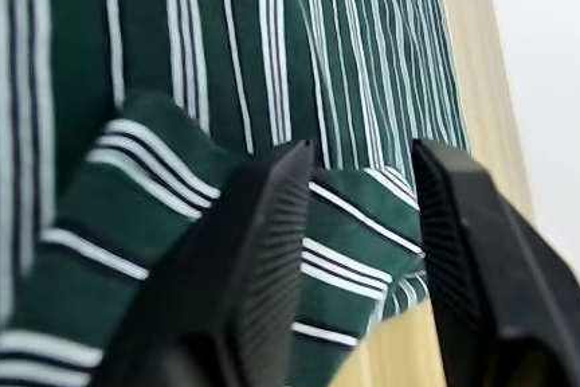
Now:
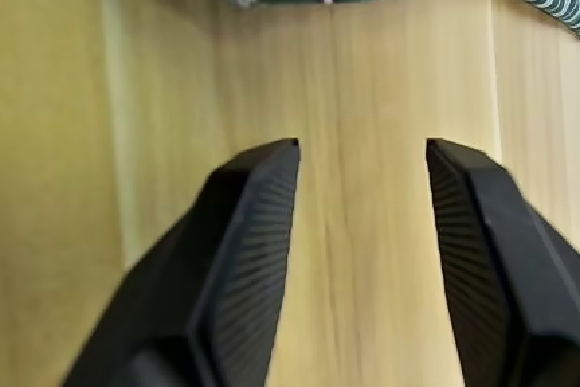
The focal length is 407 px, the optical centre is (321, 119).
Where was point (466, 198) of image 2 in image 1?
on the gripper
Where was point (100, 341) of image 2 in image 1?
on the gripper
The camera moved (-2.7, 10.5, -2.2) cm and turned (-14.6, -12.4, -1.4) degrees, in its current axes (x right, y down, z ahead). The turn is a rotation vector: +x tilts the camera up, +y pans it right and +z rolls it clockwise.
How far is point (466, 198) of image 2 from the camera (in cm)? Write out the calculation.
In image 1: it moves with the camera, so can't triangulate
Depth by eye ≈ 6.9 cm
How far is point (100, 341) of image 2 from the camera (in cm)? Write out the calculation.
In image 1: it moves with the camera, so can't triangulate
Depth by eye ≈ 5.0 cm
